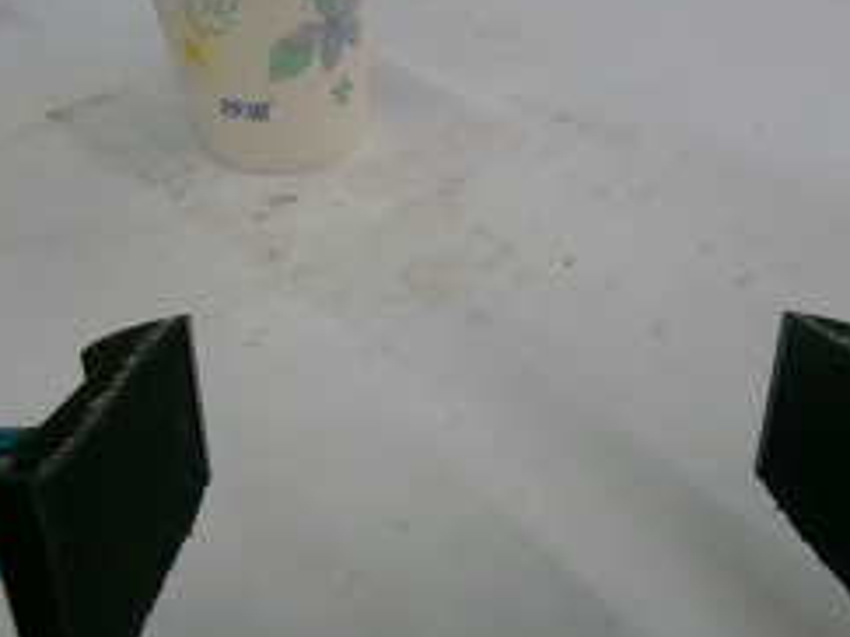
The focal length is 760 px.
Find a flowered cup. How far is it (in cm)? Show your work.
Position in the image: (267, 40)
Opposite edges: (183, 77), (365, 77)
Size in the image = 365 - 183 = 182 px
Physical size ≈ 5.2 cm
Distance from the camera = focal length * physical size / size in the image = 760 * 5.2 / 182 = 21.7 cm
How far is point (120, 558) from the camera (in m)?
0.08
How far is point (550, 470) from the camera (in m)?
0.15
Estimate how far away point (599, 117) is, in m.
0.26
